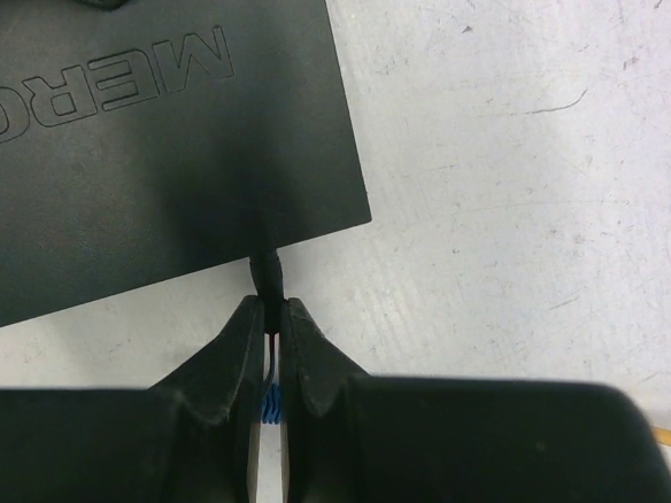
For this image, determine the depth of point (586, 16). 15.1 centimeters
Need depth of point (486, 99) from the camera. 15.3 centimeters
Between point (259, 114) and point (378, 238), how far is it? 6.0 centimeters
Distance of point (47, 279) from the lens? 11.8 centimeters
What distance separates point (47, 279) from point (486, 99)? 13.3 centimeters
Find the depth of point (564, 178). 16.7 centimeters
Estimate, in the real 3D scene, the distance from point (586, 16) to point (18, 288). 17.4 centimeters
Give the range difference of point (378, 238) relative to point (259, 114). 4.3 centimeters
